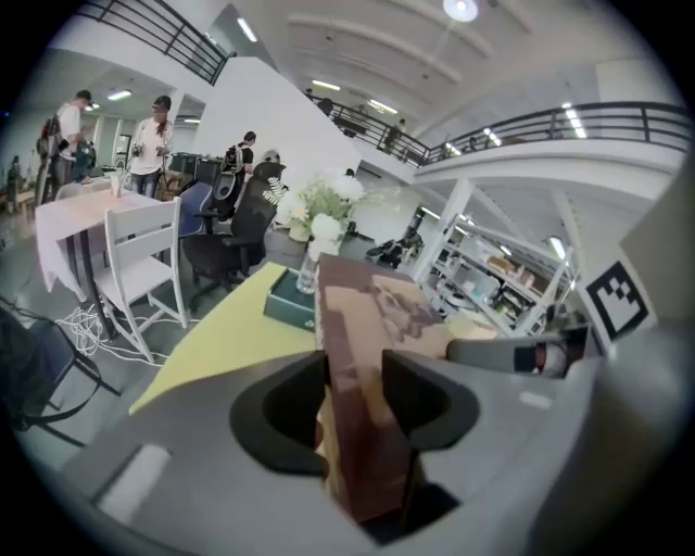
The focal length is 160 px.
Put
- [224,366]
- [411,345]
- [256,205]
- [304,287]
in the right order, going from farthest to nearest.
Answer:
[256,205] → [304,287] → [224,366] → [411,345]

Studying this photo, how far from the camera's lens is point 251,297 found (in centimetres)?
41.8

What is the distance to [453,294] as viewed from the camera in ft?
6.96

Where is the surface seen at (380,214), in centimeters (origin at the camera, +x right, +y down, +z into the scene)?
(108.6, -201.4, 558.2)

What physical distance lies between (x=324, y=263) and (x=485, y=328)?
0.79 meters

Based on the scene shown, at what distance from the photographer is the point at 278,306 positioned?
0.37 m

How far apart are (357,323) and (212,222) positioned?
1.56 m

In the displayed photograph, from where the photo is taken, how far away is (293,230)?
3.00m

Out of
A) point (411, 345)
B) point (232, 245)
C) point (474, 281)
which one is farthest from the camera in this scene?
point (474, 281)

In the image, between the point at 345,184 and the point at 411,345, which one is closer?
the point at 411,345

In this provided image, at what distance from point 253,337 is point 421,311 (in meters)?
0.34

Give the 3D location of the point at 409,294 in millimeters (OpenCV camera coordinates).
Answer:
(77, 31, 202)

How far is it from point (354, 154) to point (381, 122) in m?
2.36

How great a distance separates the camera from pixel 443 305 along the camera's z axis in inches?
88.59

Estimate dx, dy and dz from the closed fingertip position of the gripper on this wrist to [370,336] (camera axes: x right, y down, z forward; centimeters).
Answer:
(0.8, -0.3, 1.2)

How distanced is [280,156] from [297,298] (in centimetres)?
346.2

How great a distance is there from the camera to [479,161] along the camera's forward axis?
1.93 metres

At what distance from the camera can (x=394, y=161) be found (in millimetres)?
4068

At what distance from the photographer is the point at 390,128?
3862mm

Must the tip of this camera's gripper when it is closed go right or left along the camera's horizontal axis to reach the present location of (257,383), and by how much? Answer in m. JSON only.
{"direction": "left", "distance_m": 0.044}

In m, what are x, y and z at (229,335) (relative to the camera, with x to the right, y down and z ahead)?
(-0.260, 0.139, 0.294)

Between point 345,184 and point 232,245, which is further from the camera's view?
point 232,245

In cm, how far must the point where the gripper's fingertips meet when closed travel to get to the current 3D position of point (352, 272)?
7.4

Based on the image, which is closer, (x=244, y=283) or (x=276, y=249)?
(x=244, y=283)

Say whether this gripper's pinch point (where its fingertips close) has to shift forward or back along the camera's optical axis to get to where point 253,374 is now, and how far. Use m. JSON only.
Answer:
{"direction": "back", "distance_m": 0.052}

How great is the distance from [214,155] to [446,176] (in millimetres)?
4768

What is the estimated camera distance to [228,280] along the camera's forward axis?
117.6 centimetres
